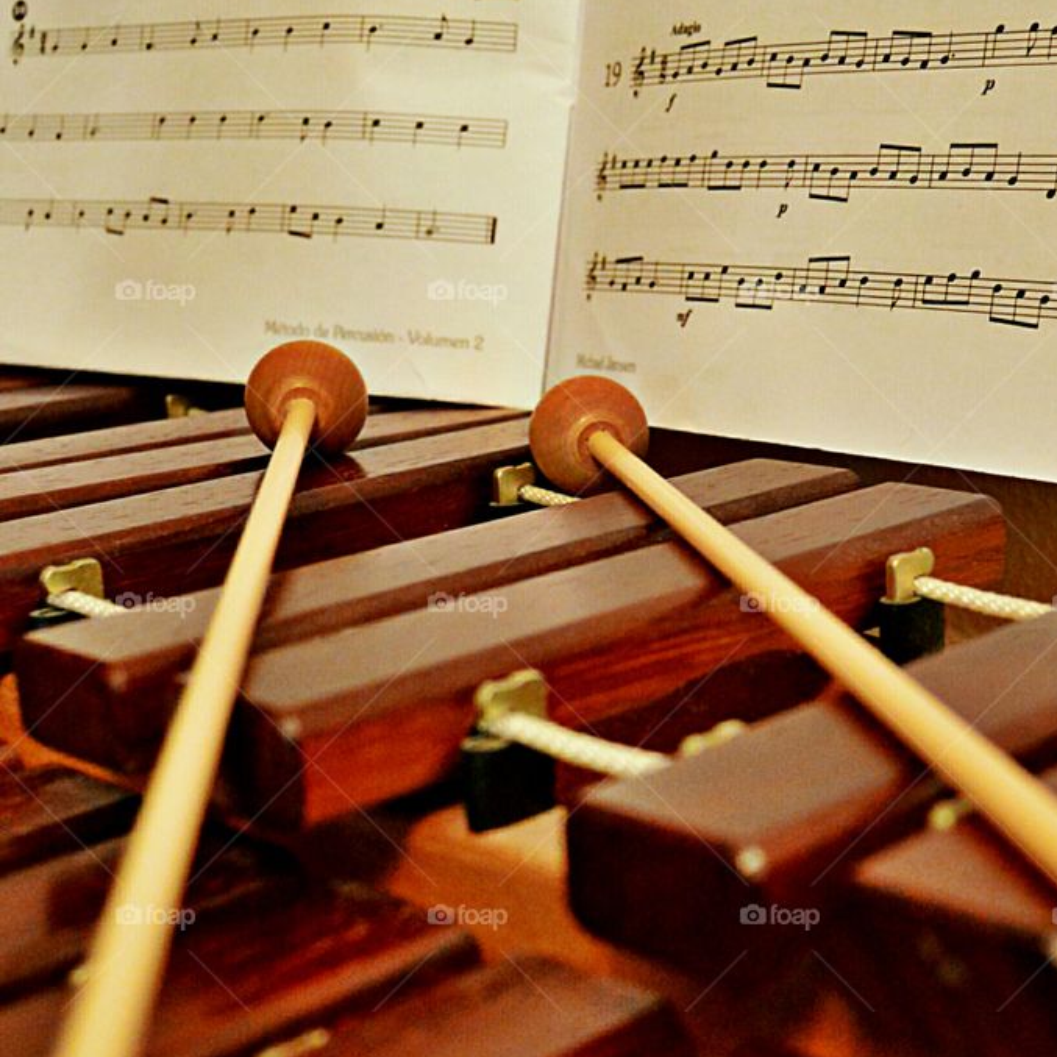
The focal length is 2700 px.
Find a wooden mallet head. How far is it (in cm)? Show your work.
Pixel: (309, 384)
Edge pixels: (250, 375), (366, 411)
Apparent span = √((366 − 250)² + (411 − 375)²) = 121 px
Physical span ≈ 2.8 cm
Depth = focal length × physical span / apparent span = 2700 × 2.8 / 121 = 62.5 cm
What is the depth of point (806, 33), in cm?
68.6
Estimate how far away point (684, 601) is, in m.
0.515
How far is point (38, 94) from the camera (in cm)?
80.3
